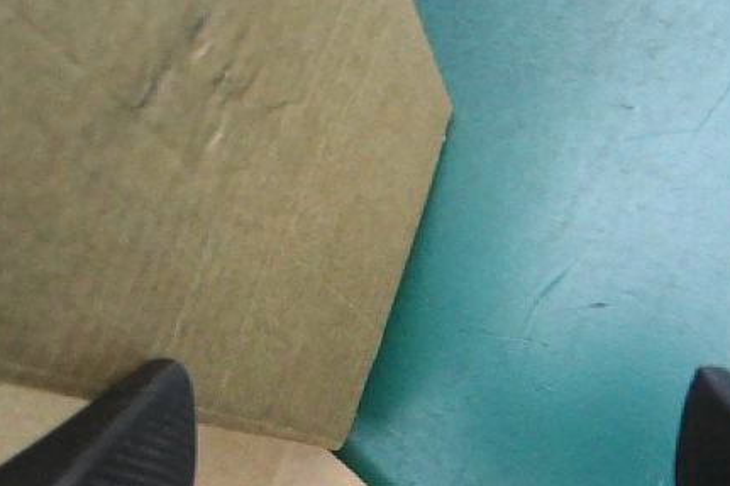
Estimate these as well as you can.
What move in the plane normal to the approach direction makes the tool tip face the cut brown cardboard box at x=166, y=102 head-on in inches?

Left: 1.4 inches, up: 1.8 inches.

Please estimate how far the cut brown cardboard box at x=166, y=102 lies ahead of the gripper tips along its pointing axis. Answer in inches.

0.2 inches.

